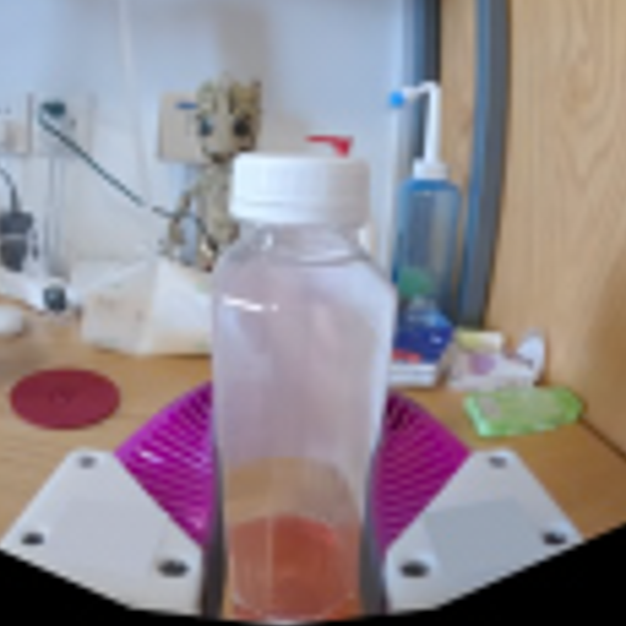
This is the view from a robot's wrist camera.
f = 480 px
the spot at pixel [46, 416] or the spot at pixel [498, 367] nearer to camera
Use a full sentence.

When the spot at pixel [46, 416] and the spot at pixel [498, 367] are compared by distance to the camera, the closer is the spot at pixel [46, 416].

the spot at pixel [209, 209] or the spot at pixel [127, 323] nearer to camera
Use a full sentence.

When the spot at pixel [209, 209] and the spot at pixel [127, 323] are compared by distance to the camera, the closer is the spot at pixel [127, 323].

the spot at pixel [127, 68] or the spot at pixel [541, 389] nearer to camera
Use a full sentence.

When the spot at pixel [127, 68] and the spot at pixel [541, 389] are compared by distance to the camera, the closer is the spot at pixel [541, 389].

What's the straight distance from the spot at pixel [541, 389] over to the spot at pixel [127, 68]? Use a full sentence.

The segment joining the spot at pixel [541, 389] and the spot at pixel [127, 68] has a length of 53.4 centimeters.

What depth would a depth sensor at the camera report for the spot at pixel [138, 29]? Use a full sentence.

By my estimate, the spot at pixel [138, 29] is 49.2 centimeters from the camera.

How much is the distance from the spot at pixel [127, 323] to the spot at pixel [498, 367]? Use a full sentence.

Taking depth into account, the spot at pixel [127, 323] and the spot at pixel [498, 367] are 31.9 centimeters apart.

